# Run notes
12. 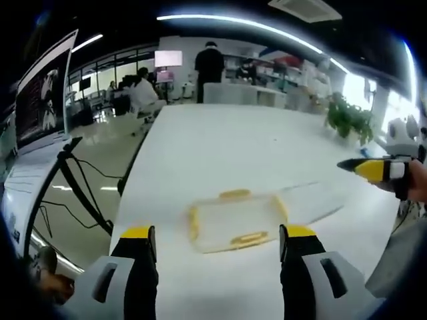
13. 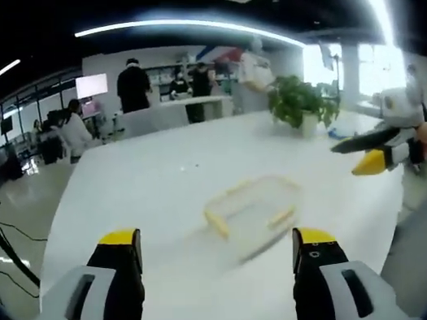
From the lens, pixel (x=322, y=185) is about 15.7 inches away.
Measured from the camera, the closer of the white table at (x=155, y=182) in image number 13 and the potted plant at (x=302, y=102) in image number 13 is the white table.
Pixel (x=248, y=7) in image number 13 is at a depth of 100.0 inches.
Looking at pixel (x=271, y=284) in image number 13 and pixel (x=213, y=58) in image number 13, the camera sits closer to pixel (x=271, y=284) in image number 13.
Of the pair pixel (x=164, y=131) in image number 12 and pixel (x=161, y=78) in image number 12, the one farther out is pixel (x=161, y=78) in image number 12.
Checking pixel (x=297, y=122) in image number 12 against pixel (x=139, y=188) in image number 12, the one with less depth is pixel (x=139, y=188) in image number 12.
